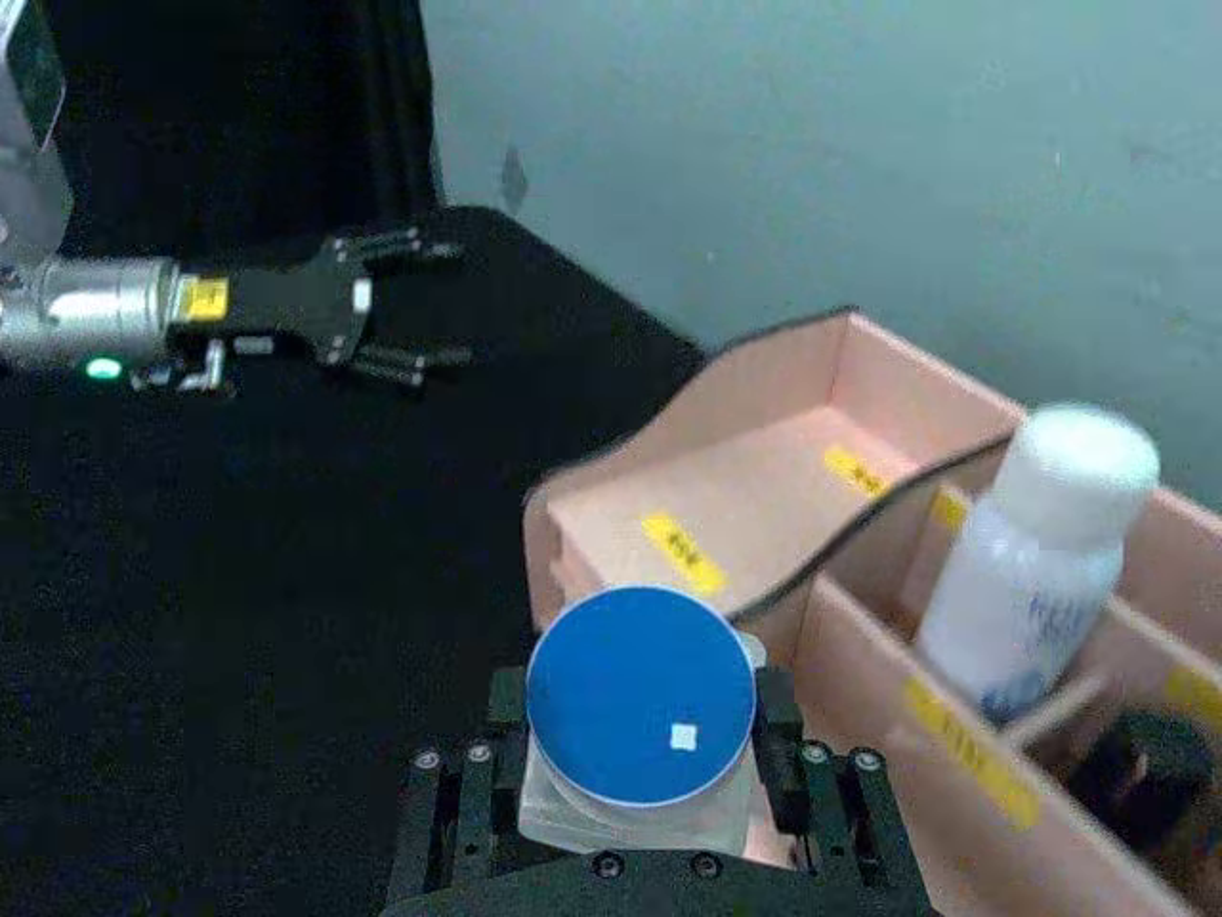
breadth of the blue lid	1.8 inches
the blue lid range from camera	5.9 inches
